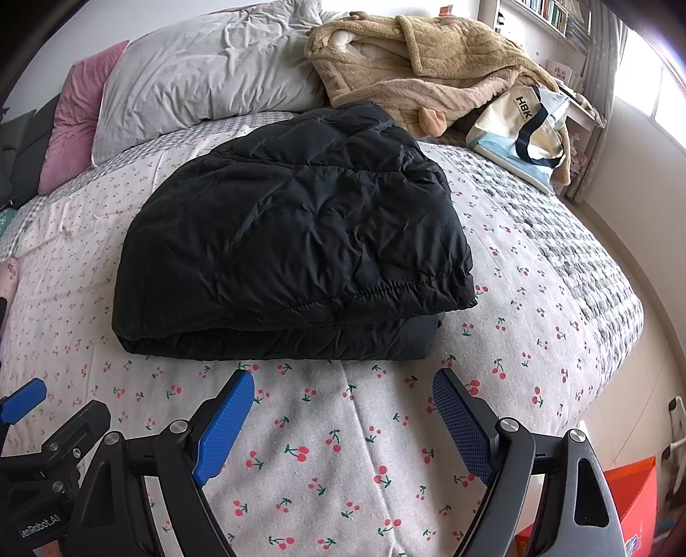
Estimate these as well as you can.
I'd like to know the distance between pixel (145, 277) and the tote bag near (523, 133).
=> 86.0 cm.
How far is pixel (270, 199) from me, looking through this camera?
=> 19.0 cm.
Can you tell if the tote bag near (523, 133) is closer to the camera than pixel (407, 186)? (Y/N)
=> N.
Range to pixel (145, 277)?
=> 18.5 cm.
